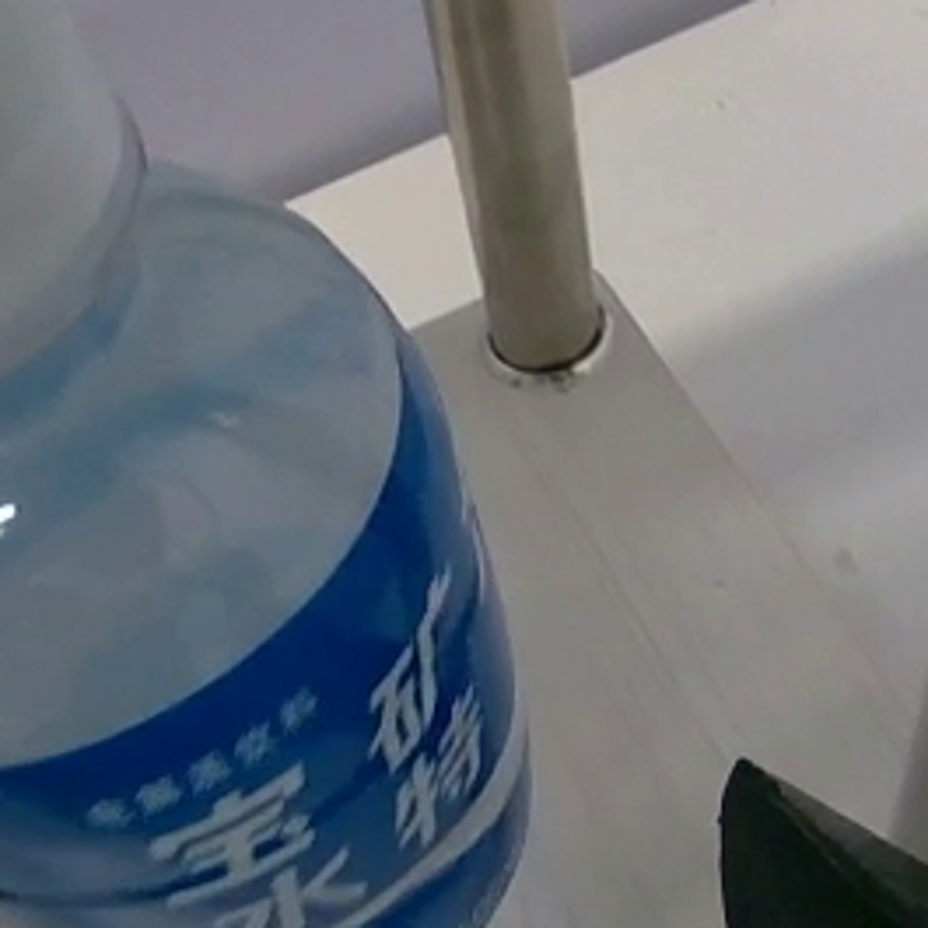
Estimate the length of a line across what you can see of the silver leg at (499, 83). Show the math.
True size ≈ 2.3 cm
Opposite edges: (441, 93), (569, 72)
Size in pixels = sqrt((569 - 441)^2 + (93 - 72)^2) = 130 px
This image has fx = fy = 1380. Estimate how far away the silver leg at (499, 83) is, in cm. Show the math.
Distance from the camera = focal length * true size / size in pixels = 1380 * 2.3 / 130 = 24.4 cm
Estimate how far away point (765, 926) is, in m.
0.134
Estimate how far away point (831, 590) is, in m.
0.336
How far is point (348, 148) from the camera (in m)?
0.445
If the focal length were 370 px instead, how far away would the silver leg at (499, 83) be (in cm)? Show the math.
Distance from the camera = focal length * true size / size in pixels = 370 * 2.3 / 130 = 6.5 cm
